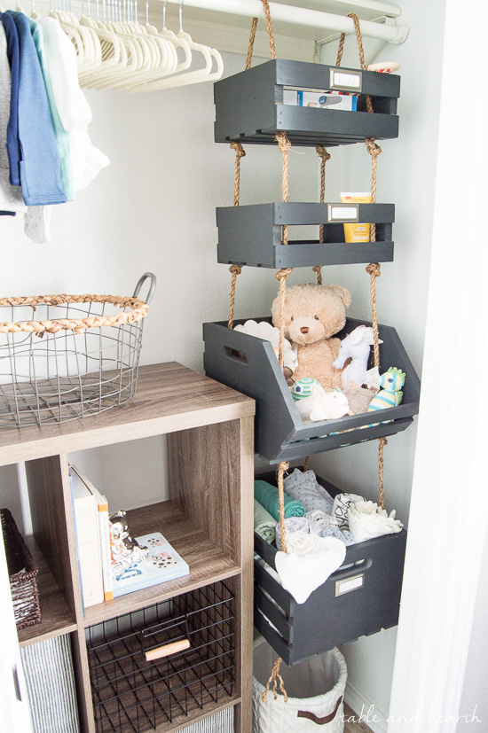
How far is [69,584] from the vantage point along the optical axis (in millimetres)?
1166

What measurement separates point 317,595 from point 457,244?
79 cm

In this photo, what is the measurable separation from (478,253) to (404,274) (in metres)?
0.47

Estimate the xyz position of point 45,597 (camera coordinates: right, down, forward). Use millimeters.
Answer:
(-425, 496, 1248)

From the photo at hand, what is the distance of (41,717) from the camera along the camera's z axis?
1218mm

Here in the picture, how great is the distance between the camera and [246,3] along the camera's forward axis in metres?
1.18

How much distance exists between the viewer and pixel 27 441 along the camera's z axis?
1027 millimetres

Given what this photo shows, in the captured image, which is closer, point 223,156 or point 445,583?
point 445,583

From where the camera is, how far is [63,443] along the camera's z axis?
1.06 meters

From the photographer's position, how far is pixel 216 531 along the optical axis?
1432mm

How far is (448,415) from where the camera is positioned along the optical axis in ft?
3.62

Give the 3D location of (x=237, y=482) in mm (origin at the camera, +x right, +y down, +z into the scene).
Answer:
(-15, 262, 1314)

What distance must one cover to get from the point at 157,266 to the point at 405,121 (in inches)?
28.3

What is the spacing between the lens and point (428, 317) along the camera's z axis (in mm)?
1114

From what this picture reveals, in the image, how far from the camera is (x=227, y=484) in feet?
4.44

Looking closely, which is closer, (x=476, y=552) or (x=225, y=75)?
(x=476, y=552)

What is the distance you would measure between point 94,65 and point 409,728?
147 cm

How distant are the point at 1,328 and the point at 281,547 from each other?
77cm

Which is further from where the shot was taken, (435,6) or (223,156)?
(223,156)

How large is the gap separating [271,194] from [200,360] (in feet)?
1.76

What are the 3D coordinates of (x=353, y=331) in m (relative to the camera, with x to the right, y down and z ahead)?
(0.28, -0.09, 1.49)
